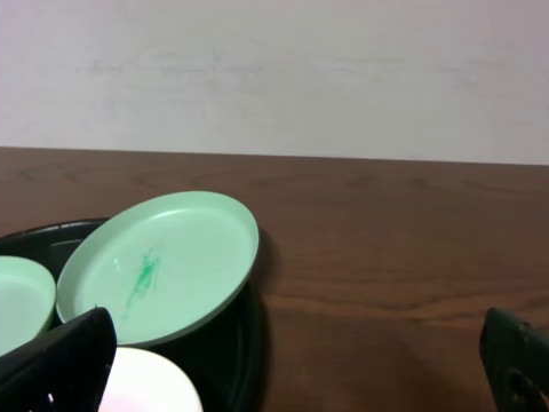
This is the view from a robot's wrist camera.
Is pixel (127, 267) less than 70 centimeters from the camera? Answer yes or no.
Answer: yes
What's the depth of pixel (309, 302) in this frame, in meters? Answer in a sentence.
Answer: Relative to the camera, pixel (309, 302) sits at a depth of 0.330 meters.
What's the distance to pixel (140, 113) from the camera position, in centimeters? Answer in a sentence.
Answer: The distance between the lens and pixel (140, 113) is 61.7 centimeters.
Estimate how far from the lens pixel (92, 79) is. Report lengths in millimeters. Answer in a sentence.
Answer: Pixel (92, 79) has a depth from the camera of 602 millimeters.
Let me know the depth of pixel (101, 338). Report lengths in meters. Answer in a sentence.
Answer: In camera coordinates, pixel (101, 338) has a depth of 0.093 meters.
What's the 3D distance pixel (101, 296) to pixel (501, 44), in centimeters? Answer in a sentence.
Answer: In the real scene, pixel (101, 296) and pixel (501, 44) are separated by 55.2 centimeters, point to point.
